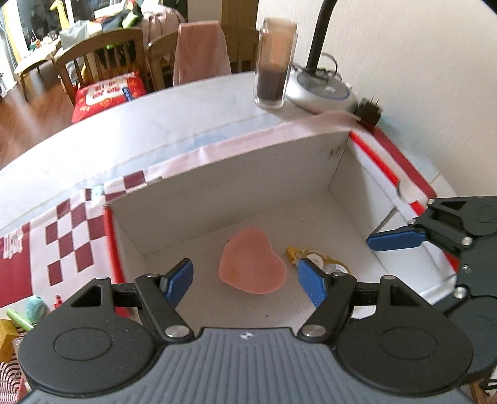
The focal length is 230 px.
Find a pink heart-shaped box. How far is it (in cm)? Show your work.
Position in the image: (251, 267)
Endpoints: (223, 251), (286, 272)
Span in the image = sqrt((286 - 223)^2 + (272 - 251)^2) = 66 px
Actual span: about 7.0 cm
Depth = focal length * actual span / span in the image = 230 * 7.0 / 66 = 24.4 cm
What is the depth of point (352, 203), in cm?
28.3
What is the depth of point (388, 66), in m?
0.436
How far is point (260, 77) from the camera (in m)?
0.377
